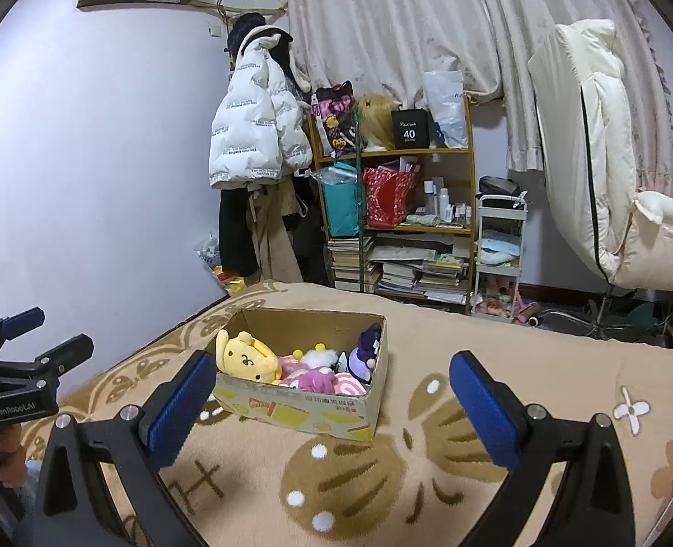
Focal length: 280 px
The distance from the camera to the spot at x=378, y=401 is thirty-four centimetres.
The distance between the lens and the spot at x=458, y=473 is twenty-five centimetres.
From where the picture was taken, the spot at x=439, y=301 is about one hundred twenty-three centimetres away.
